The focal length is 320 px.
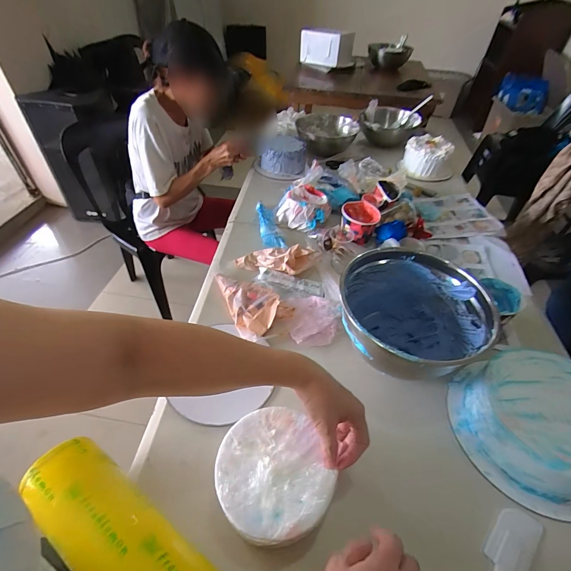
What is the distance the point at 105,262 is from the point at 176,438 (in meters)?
1.95

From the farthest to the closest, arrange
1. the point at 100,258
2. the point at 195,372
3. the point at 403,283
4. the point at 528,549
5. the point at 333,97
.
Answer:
the point at 100,258 > the point at 333,97 > the point at 403,283 > the point at 528,549 > the point at 195,372

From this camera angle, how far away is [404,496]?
1.613ft

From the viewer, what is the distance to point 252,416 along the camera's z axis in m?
0.45

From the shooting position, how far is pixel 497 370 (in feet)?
1.67

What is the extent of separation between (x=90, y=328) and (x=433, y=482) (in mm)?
515

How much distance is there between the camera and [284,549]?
1.356 ft

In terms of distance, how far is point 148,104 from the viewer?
3.211ft

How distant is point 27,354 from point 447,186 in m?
1.20

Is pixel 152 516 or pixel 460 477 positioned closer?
pixel 152 516

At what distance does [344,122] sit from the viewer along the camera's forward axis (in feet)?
3.92

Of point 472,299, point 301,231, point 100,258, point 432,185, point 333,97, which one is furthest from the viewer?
point 100,258

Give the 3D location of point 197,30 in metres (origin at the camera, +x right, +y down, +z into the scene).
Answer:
(-0.241, -0.697, 0.885)

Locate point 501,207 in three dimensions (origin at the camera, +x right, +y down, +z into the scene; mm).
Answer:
(1148, -417, 1718)

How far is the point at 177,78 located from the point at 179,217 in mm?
459

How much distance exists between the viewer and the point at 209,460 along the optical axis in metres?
0.48

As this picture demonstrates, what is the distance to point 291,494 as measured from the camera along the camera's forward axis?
388 mm

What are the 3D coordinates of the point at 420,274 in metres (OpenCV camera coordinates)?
(0.265, -0.022, 0.634)

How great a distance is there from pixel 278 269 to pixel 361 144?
2.613 feet

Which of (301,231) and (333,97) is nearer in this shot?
(301,231)

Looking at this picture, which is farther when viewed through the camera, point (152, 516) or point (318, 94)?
point (318, 94)

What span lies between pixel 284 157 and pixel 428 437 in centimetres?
86.6

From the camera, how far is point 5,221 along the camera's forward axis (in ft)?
6.71
